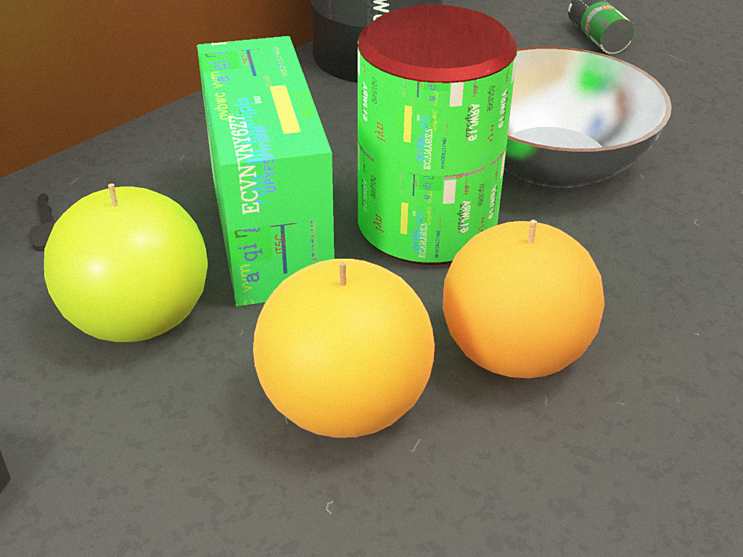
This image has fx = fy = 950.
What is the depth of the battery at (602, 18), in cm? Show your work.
Actual span ≈ 2.6 cm
Edges: (587, 36), (613, 7)
Span in pixels = √((613 - 587)² + (36 - 7)²) = 39 px
Depth = focal length × actual span / span in pixels = 950 × 2.6 / 39 = 63.3 cm
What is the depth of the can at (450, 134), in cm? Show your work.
Actual span ≈ 7.1 cm
Edges: (358, 134), (507, 134)
Span in pixels = 507 - 358 = 149 px
Depth = focal length × actual span / span in pixels = 950 × 7.1 / 149 = 45.3 cm
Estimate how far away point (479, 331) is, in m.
0.390
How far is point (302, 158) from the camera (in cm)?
41.1
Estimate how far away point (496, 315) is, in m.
0.383
